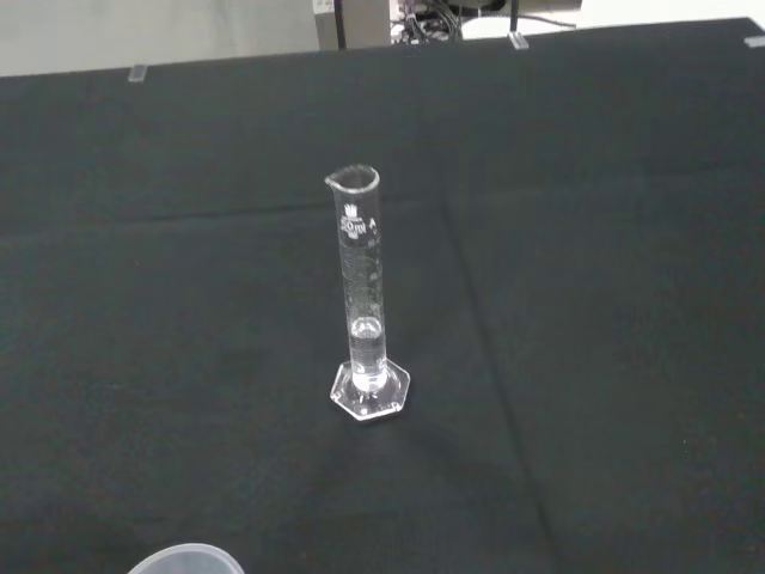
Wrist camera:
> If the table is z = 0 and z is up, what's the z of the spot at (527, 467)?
0.0 cm
